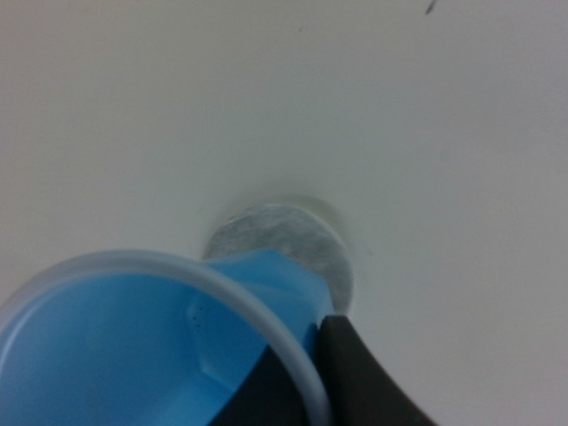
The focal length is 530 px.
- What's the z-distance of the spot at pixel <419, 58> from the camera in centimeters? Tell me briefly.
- Maybe 27.8 cm.
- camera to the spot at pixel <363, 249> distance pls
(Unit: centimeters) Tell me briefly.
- The camera is 27.6 cm from the spot at pixel <363, 249>.
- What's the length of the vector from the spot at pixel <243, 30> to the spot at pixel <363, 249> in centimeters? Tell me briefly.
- Roughly 14.4 cm in a straight line.
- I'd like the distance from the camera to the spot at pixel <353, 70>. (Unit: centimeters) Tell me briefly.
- About 28.8 cm.
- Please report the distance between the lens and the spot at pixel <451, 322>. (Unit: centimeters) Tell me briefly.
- The camera is 26.1 cm from the spot at pixel <451, 322>.
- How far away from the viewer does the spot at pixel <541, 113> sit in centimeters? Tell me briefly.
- Looks like 25.8 cm.
